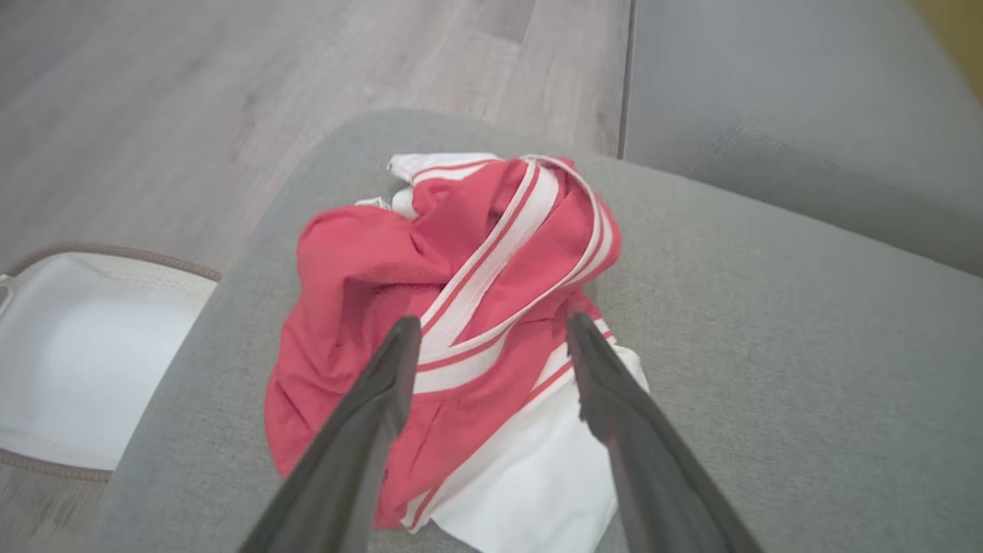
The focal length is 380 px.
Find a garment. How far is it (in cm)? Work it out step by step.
Location: (461, 292)
Edges: (429, 523), (507, 159)
Size in the image = sqrt((507 - 429)^2 + (523 - 159)^2) = 372 px
True size ≈ 19.2 cm
Depth = focal length * true size / size in the image = 380 * 19.2 / 372 = 19.6 cm
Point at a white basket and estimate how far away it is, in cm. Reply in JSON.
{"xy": [77, 346], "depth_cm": 42.7}
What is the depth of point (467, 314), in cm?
18.2
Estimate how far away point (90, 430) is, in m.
0.401
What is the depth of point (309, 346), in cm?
18.5
